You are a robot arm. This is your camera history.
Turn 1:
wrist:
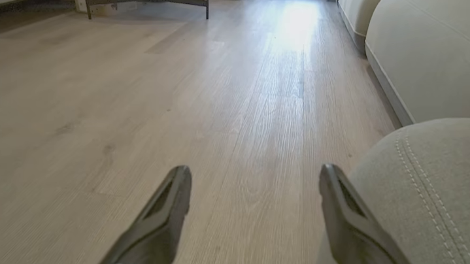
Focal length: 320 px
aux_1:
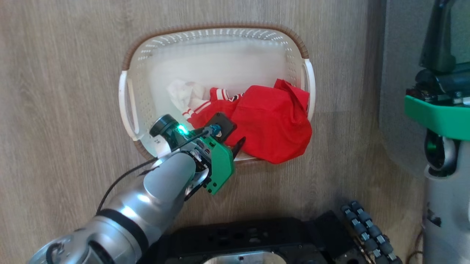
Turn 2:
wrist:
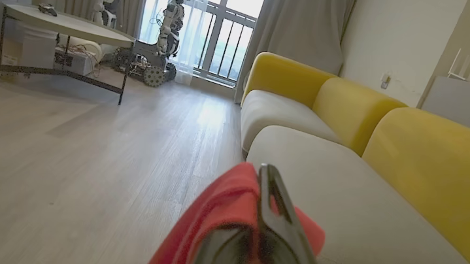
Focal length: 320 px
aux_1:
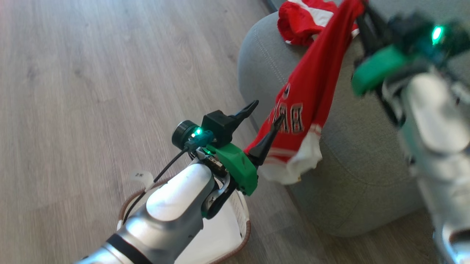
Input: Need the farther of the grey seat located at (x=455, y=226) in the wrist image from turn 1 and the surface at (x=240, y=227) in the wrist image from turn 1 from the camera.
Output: the surface at (x=240, y=227) in the wrist image from turn 1
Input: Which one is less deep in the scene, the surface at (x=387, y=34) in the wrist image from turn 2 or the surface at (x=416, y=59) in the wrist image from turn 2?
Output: the surface at (x=416, y=59) in the wrist image from turn 2
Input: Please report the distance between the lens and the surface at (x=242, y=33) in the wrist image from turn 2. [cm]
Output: around 393.3 cm
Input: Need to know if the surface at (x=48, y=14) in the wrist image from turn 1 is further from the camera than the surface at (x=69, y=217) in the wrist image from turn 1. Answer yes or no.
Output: yes
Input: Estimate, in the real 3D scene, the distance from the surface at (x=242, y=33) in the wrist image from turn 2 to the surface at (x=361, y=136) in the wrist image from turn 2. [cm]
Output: around 251.8 cm
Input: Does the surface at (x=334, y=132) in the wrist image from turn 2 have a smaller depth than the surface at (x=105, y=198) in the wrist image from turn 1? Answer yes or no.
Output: no
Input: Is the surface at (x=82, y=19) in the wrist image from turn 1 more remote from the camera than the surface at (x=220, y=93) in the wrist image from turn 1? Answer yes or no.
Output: yes
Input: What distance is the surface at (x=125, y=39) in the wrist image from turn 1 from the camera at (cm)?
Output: around 167.3 cm
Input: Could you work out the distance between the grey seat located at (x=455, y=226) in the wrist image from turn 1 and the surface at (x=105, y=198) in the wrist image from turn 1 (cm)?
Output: around 64.5 cm
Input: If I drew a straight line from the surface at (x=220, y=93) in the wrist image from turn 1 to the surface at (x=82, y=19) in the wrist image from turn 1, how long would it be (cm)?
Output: around 133.3 cm
